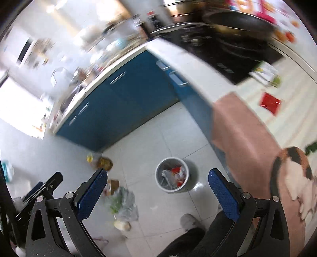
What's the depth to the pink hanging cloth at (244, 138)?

Around 24.5cm.

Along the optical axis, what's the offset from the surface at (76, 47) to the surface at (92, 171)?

Around 42.0cm.

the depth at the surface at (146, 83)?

Around 100.6cm.

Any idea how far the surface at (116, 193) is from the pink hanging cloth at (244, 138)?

Around 122.4cm.

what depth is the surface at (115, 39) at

Around 82.3cm.

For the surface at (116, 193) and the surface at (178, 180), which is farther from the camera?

The surface at (116, 193).

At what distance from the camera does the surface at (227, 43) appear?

Around 32.1cm.

